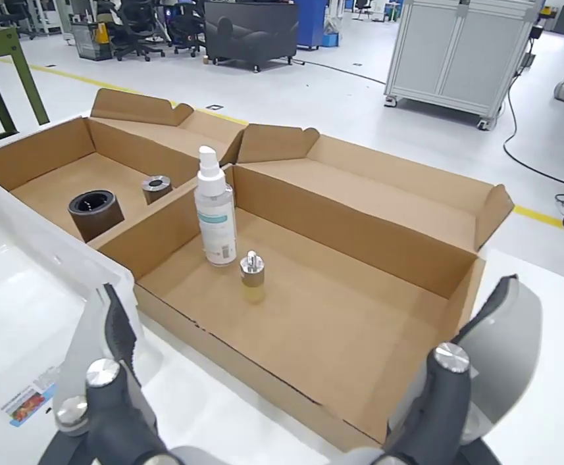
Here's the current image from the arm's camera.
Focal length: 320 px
From the viewpoint of this photo, the point at (x=113, y=450) is 62 mm away.
From the viewpoint of this photo, the point at (x=356, y=274) is 373 mm away.
From the viewpoint of this photo, the point at (x=7, y=383) is 266 mm away.
From the viewpoint of this photo, the point at (x=66, y=87) is 3103 mm away.
From the viewpoint of this photo, the point at (x=326, y=372) is 277 mm away.
